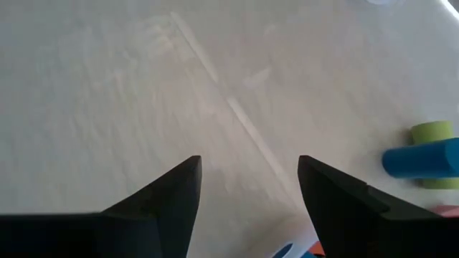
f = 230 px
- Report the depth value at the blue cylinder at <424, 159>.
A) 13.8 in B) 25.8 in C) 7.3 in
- C)
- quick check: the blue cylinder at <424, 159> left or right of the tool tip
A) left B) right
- B)
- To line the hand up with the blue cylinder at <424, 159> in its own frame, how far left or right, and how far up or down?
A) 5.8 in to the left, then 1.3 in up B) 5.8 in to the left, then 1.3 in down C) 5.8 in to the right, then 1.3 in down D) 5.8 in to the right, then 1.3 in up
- C)
